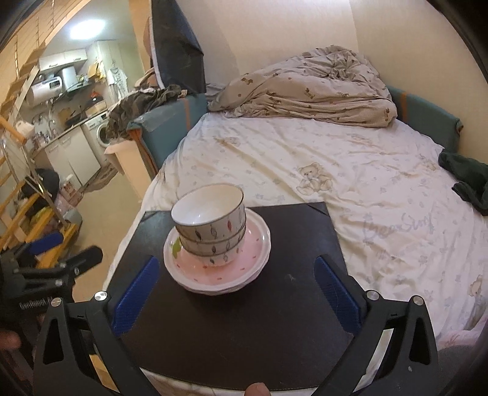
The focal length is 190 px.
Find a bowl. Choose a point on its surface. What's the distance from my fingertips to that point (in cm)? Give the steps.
Where the fingertips would meet: at (237, 254), depth ~ 12.9 cm
Bowl: at (209, 213), depth ~ 24.4 cm
Ahead = object depth - fingertip depth = 24.4 - 12.9 = 11.5 cm
Right of the fingertips ~ -3.6 cm
Down from the fingertips ~ -2.3 cm
Distance = sqrt(ahead**2 + right**2 + down**2) = sqrt(11.5**2 + (-3.6)**2 + (-2.3)**2) = 12.3 cm
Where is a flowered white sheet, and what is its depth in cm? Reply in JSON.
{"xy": [393, 171], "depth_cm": 42.8}
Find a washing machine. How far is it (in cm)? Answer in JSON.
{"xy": [94, 128], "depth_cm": 190.8}
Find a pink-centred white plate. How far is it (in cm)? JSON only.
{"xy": [195, 277], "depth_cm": 28.9}
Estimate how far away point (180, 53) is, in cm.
87.1
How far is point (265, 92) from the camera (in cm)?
99.3
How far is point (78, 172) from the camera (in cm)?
176.1
